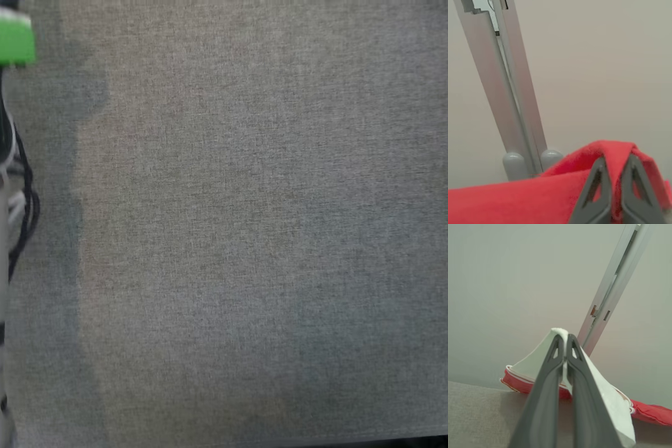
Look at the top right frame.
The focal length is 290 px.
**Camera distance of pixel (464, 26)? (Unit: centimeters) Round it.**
About 43 cm.

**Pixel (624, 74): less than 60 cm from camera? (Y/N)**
Y.

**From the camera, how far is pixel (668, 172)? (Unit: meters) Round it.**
About 0.48 m.

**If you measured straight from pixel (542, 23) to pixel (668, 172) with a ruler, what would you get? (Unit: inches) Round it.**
About 13 in.

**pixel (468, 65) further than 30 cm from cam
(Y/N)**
Y.

